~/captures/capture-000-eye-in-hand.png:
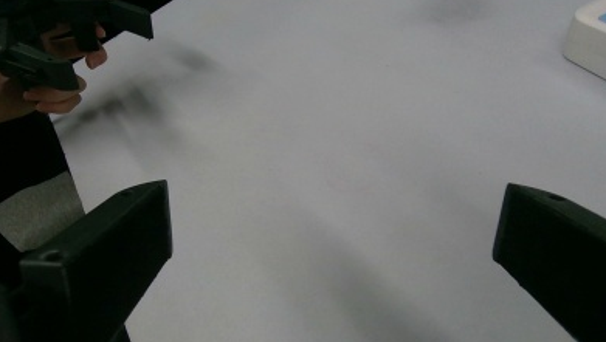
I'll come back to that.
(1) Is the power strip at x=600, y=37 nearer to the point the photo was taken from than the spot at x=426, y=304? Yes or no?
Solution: No.
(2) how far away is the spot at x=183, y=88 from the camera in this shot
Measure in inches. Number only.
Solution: 13.6
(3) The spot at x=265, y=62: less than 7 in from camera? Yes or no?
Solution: No.
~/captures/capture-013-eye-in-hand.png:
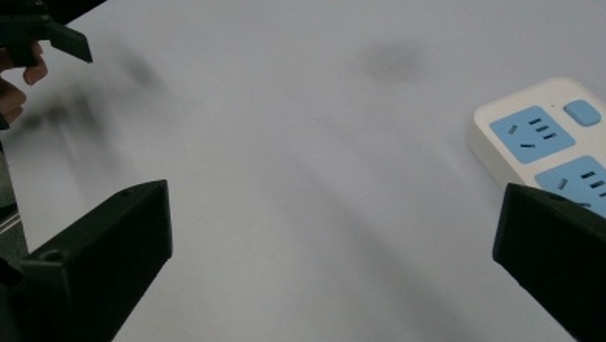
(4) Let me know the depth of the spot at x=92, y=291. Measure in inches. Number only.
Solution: 2.4
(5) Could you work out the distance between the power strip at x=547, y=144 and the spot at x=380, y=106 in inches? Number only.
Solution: 4.6
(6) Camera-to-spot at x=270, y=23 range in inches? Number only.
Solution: 14.4
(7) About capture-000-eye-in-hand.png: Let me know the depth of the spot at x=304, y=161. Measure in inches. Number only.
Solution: 9.3
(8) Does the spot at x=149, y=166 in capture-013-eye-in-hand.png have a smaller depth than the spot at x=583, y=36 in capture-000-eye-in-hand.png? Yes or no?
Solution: No.
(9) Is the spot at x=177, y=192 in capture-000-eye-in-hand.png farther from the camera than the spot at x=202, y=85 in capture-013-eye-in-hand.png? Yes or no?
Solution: No.
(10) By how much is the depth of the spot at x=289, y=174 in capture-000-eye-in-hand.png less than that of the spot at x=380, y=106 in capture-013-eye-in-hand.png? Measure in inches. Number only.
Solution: 1.7
